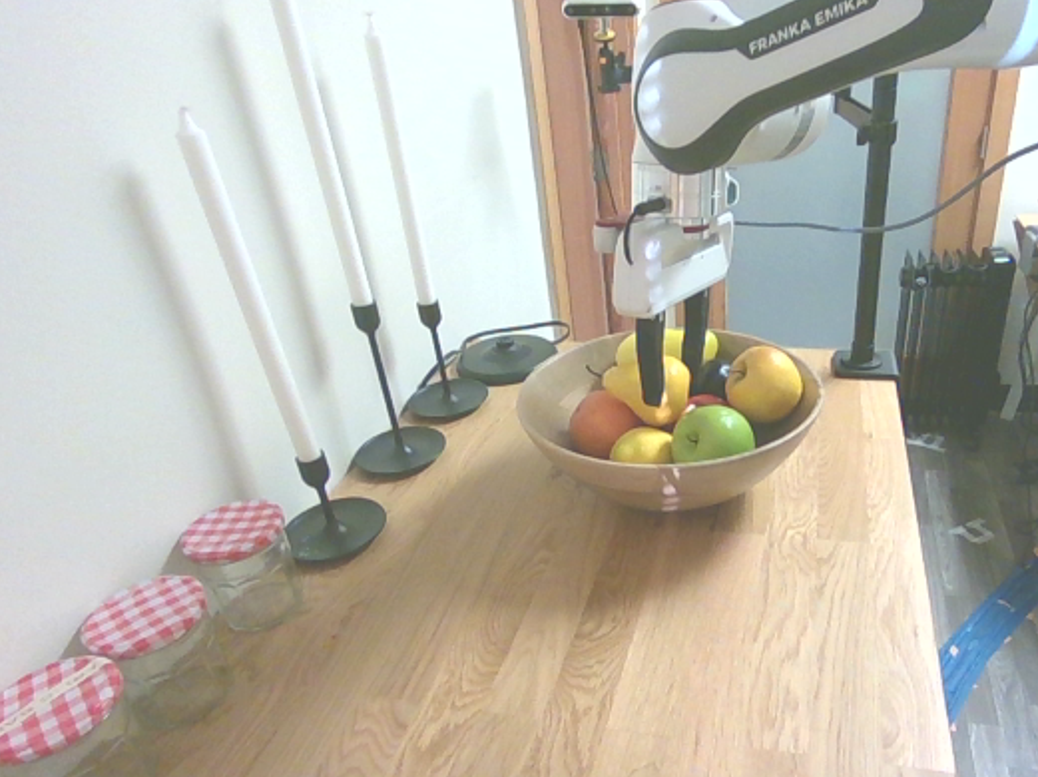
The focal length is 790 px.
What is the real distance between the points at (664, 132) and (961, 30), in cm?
20.1
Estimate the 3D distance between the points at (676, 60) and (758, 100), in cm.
6.8
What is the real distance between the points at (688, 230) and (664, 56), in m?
0.183
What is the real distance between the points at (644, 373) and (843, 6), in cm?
36.3
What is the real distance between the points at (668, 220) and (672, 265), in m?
0.041
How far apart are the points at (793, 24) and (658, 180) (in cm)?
20.8
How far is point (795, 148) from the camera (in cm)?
64.2
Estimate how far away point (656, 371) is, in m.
0.747
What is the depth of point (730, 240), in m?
0.815
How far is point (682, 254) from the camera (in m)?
0.728
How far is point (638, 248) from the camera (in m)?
0.665
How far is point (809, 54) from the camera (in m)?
0.503
